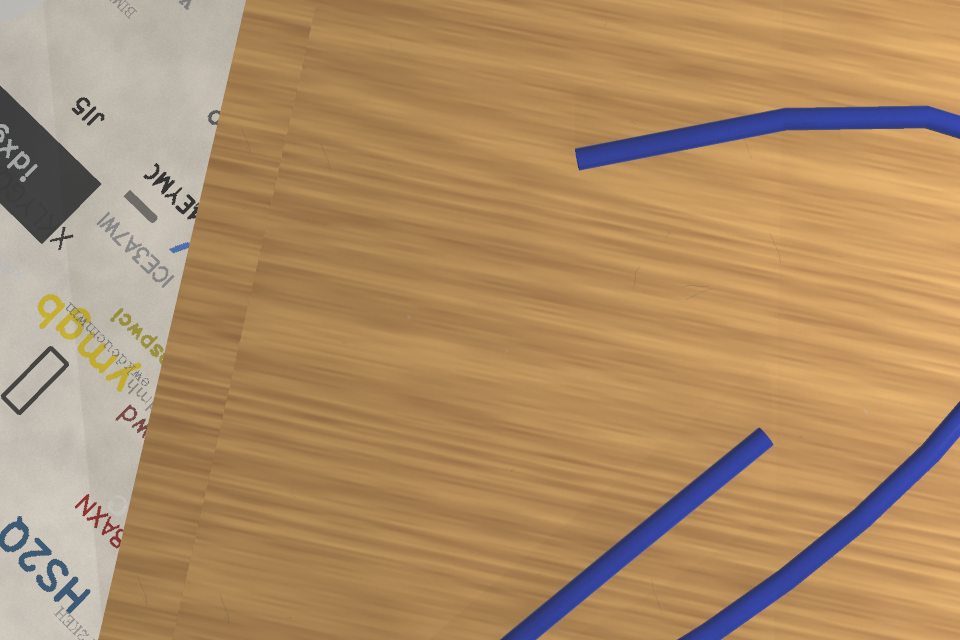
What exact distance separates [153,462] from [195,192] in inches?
21.05

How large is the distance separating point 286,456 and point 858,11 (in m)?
0.162

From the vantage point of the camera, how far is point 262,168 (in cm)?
38.6

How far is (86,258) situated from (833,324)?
592mm

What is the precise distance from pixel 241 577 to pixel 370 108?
10.8cm

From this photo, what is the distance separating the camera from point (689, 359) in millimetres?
379

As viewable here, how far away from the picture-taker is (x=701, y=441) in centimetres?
37.7

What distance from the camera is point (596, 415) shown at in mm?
378

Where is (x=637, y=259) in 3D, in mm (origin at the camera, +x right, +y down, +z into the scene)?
(35, -13, 382)

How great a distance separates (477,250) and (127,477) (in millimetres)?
541

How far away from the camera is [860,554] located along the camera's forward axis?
373 millimetres

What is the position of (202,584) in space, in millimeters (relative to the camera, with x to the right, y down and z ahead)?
(-61, 58, 377)

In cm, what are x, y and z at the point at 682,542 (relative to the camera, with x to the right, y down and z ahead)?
(4.4, 4.8, 37.4)

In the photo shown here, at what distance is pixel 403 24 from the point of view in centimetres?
38.9

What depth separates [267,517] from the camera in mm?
378

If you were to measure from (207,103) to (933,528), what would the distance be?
0.606m

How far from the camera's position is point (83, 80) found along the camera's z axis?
0.908 meters

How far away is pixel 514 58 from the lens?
0.388m
